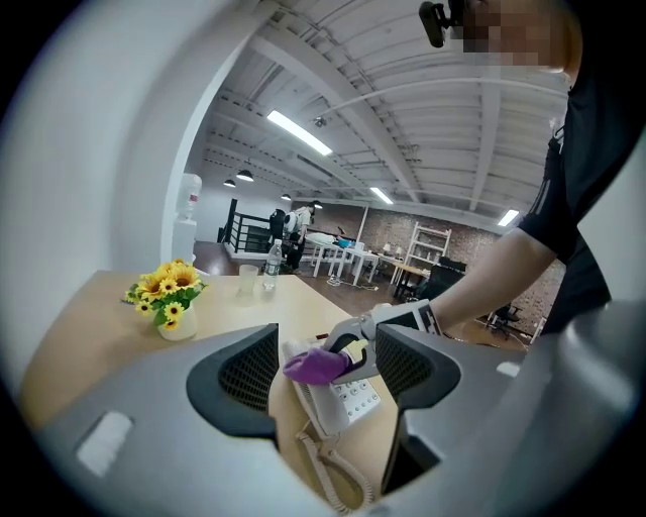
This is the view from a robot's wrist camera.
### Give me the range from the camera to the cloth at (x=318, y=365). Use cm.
20.0cm.

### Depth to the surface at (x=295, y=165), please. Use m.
4.400m.

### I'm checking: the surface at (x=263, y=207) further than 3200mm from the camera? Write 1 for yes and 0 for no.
1

